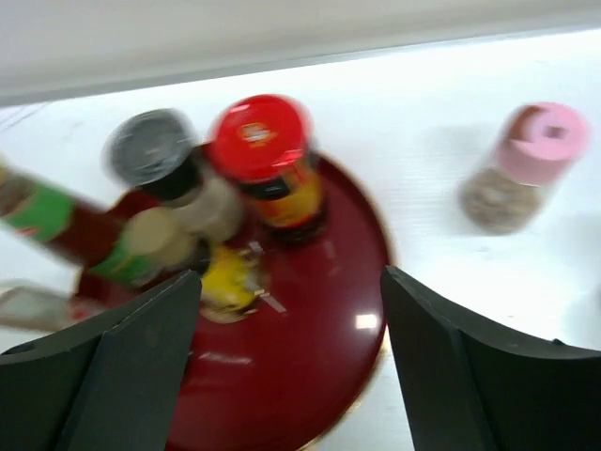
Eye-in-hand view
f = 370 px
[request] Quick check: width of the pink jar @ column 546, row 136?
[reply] 46 millimeters
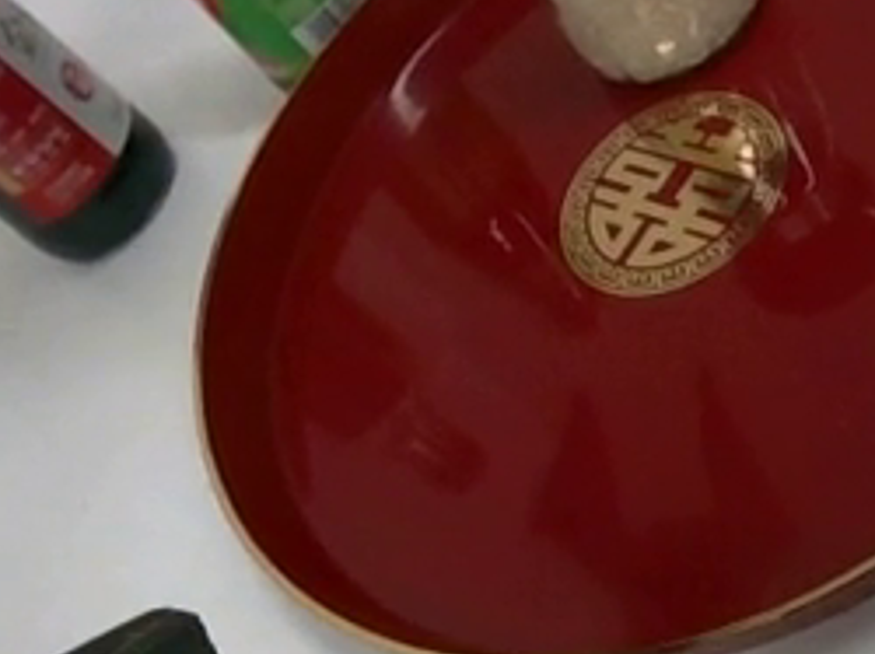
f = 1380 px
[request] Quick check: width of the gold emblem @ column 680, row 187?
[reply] 70 millimeters
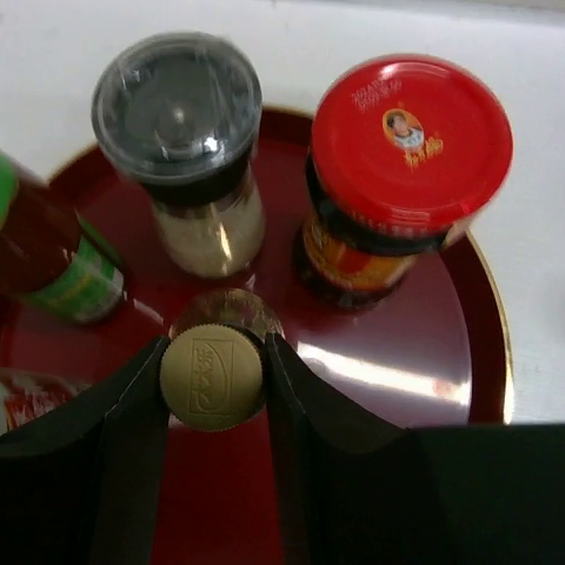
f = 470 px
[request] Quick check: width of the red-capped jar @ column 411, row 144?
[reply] 63 millimeters
